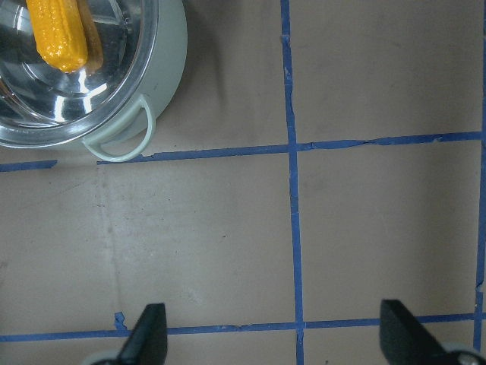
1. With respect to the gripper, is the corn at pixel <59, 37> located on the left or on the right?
Confirmed: left.
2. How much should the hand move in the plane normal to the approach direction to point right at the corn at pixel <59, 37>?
Move 0.192 m left and 0.181 m up.
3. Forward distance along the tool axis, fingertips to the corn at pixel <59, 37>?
0.196 m or so.
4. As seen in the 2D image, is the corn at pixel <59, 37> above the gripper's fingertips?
Yes.
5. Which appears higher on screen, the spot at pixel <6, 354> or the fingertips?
The fingertips are higher in the picture.
